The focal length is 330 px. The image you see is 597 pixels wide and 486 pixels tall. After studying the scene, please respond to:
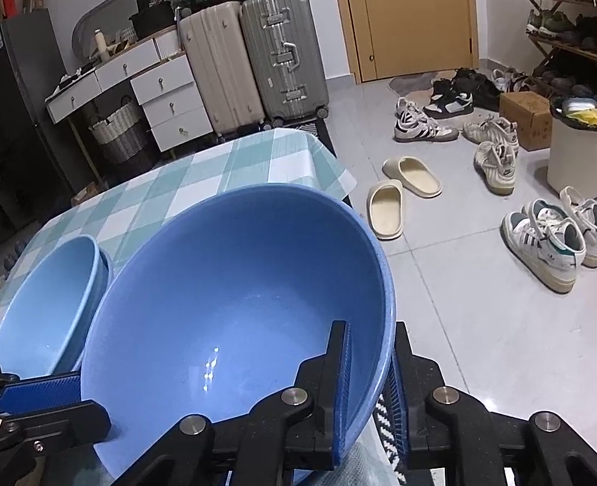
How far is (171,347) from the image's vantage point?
21.4 centimetres

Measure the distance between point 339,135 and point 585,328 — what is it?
4.742ft

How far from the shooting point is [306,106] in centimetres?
187.3

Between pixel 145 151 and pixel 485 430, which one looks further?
pixel 145 151

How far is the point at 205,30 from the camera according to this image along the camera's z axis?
1529 millimetres

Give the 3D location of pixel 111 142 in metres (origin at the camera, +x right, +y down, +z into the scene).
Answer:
(-1.290, -0.655, 1.908)

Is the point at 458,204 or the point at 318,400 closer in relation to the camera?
the point at 318,400

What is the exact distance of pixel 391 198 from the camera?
44.09 inches

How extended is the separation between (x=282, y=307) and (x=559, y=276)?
2.668 ft

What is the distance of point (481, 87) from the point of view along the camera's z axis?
4.953 ft

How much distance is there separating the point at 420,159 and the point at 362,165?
0.253 m

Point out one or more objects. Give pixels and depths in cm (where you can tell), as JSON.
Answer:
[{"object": "darker bowl", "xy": [232, 309], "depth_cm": 23.1}, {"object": "white bin", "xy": [584, 146], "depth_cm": 75.4}, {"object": "lighter bowl", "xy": [47, 309]}]

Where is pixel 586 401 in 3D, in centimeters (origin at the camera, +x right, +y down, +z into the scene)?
(63.1, 36.9, 47.0)

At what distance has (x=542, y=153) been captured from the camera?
3.763ft

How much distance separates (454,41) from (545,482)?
119.93 inches

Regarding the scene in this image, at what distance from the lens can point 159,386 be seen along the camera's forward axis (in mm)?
194

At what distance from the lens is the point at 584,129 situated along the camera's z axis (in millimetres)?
703

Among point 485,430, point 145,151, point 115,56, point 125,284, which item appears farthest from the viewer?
point 145,151
